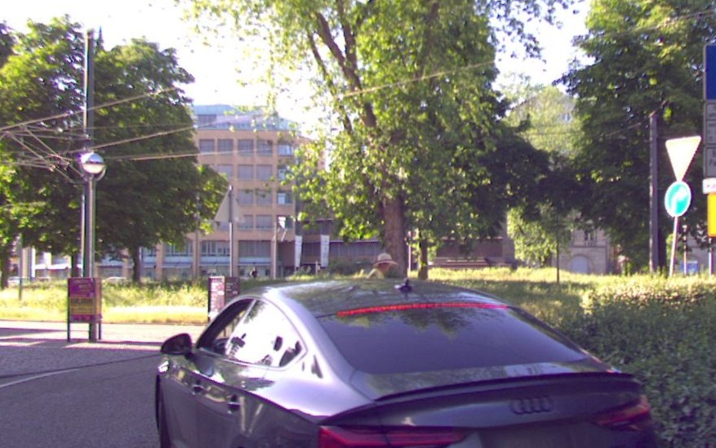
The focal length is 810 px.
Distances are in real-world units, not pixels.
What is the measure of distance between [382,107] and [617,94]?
33.1ft

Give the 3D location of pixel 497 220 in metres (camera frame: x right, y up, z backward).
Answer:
(6.25, 0.18, -35.63)

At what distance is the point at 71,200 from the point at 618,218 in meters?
24.5

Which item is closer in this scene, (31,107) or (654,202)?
(654,202)

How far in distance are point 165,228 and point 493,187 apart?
702 inches

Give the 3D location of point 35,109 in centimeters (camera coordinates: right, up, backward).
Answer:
(-1405, 486, -3795)

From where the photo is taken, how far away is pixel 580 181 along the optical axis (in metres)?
38.0

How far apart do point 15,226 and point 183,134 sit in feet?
40.6

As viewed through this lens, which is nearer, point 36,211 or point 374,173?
point 374,173

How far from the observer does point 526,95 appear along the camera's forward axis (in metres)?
76.7

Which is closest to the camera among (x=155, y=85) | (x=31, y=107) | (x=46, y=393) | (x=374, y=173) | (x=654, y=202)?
(x=46, y=393)

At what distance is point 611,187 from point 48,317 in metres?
21.7

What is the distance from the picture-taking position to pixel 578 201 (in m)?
35.9

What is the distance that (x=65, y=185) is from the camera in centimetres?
3934

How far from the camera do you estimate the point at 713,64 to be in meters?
8.17

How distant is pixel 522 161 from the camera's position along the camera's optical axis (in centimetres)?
3556

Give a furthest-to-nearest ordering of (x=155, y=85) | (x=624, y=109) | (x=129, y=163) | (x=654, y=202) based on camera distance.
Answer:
(x=155, y=85), (x=129, y=163), (x=624, y=109), (x=654, y=202)

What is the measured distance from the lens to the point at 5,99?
3822 cm

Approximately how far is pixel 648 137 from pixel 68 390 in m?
27.8

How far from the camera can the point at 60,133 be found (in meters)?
38.2

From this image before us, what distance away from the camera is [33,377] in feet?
39.0

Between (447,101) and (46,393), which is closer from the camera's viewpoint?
(46,393)

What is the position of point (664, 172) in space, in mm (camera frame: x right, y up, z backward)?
(12453, 2007, -31930)
